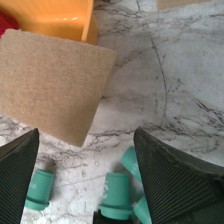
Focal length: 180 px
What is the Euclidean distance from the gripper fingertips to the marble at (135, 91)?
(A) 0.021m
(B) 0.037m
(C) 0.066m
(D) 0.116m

D

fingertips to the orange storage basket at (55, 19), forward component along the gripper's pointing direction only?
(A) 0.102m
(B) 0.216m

B

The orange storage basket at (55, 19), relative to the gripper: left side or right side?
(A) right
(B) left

B

